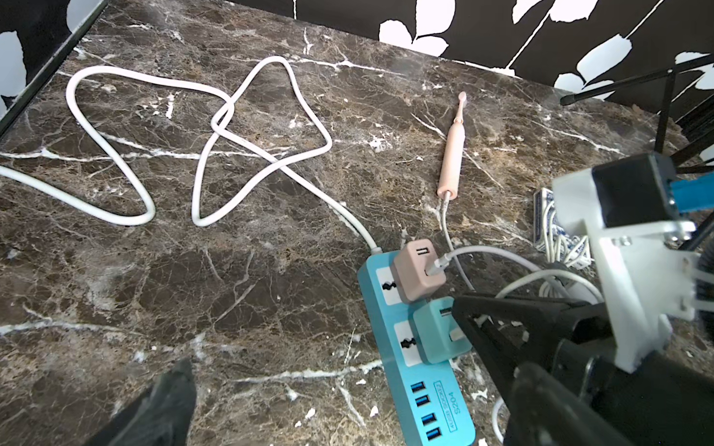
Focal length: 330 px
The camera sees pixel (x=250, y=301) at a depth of 0.305 metres.
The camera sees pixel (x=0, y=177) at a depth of 0.289 metres.
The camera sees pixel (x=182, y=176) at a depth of 0.341 metres.
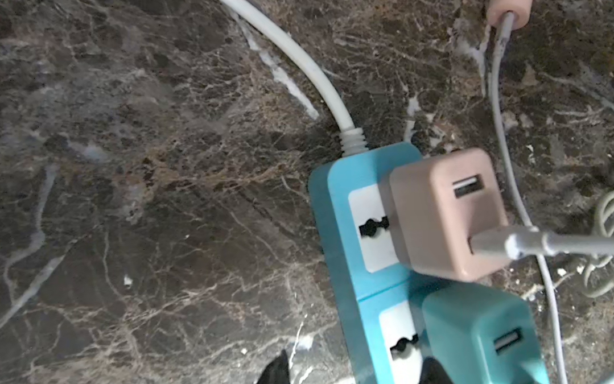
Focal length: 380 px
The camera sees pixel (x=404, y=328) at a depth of 0.165 metres.
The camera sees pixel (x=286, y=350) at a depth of 0.184 metres.
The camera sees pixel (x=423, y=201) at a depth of 0.134 metres.
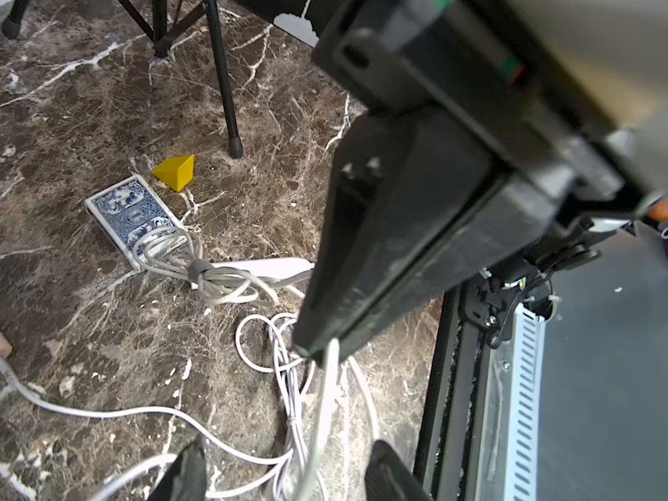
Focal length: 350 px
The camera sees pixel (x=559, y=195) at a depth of 0.102 metres.
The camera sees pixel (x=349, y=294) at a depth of 0.108 metres.
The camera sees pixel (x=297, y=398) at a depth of 0.332 metres.
